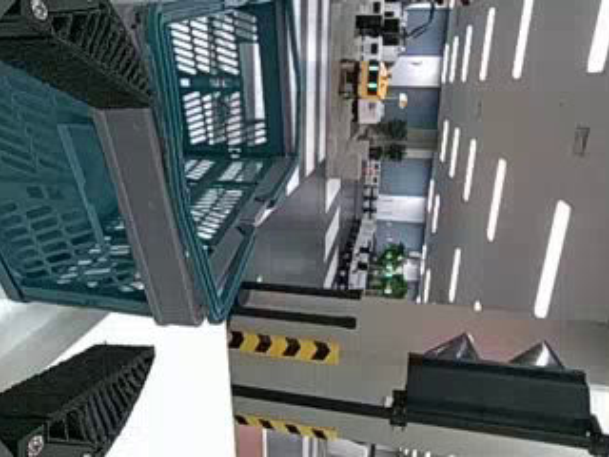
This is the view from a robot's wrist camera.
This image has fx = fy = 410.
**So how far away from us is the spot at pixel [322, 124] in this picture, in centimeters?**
582.7 cm

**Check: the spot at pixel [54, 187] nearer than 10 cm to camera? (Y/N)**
N

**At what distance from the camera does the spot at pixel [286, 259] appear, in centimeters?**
448.8 cm

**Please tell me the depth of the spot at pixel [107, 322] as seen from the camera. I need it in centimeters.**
37.0 cm

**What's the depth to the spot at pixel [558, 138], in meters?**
4.127 m

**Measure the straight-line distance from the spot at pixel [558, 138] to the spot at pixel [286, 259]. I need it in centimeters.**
306.6 cm

